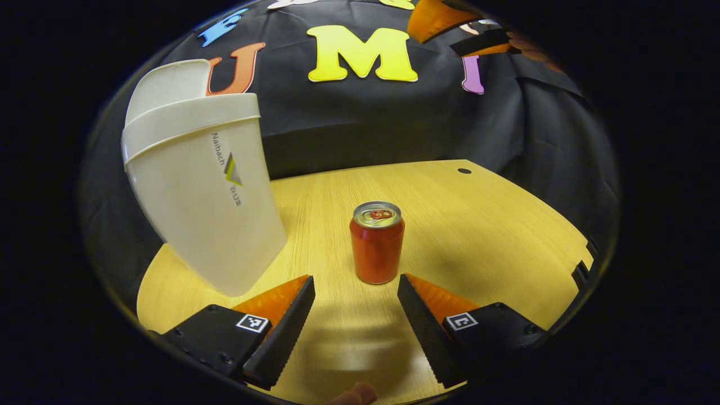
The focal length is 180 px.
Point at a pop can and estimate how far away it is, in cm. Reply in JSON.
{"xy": [377, 242], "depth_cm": 17.6}
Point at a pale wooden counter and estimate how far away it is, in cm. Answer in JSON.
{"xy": [484, 225], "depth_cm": 32.1}
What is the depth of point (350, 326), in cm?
16.8
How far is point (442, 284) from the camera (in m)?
0.211
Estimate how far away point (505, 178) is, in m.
0.587
